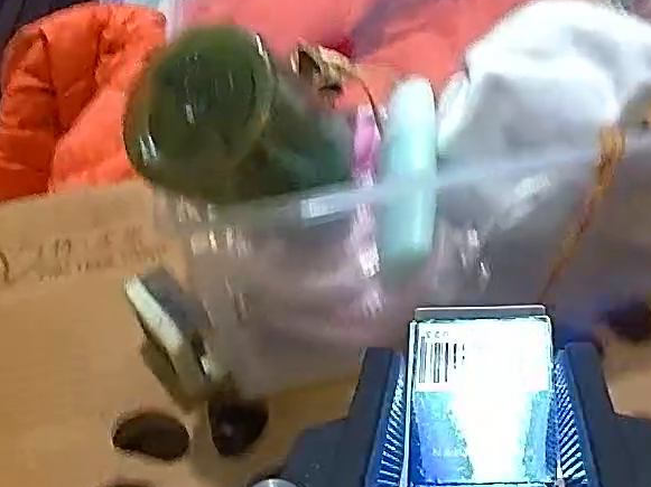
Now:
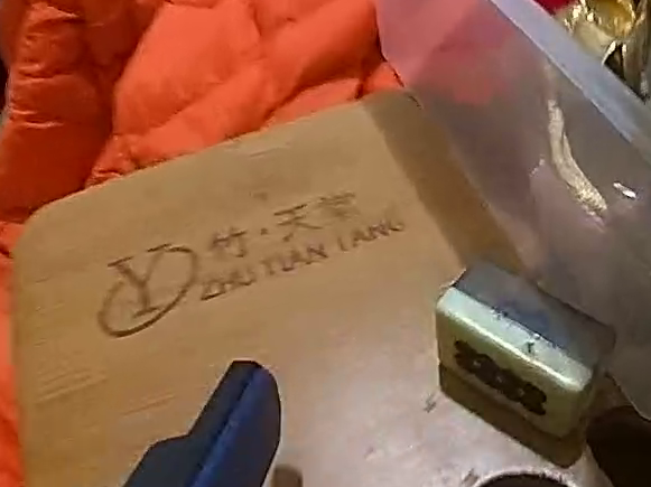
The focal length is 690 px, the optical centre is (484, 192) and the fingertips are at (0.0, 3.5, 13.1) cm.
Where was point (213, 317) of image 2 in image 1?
[38, 292]
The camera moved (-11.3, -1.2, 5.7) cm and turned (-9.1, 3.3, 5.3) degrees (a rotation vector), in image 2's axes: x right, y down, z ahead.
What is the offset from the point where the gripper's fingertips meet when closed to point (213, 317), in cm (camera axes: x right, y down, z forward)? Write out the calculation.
Match in image 1: (38, 292)
Lens distortion: too large to triangulate
Depth ~ 15.7 cm
Right of the camera ~ -6.6 cm
Down from the camera ~ 3.1 cm
From the fingertips = (right, down, depth) - fingertips = (-6.6, 3.1, 15.7) - (0.0, 3.5, 13.1) = (-6.6, -0.4, 2.6) cm
Between the fingers? no
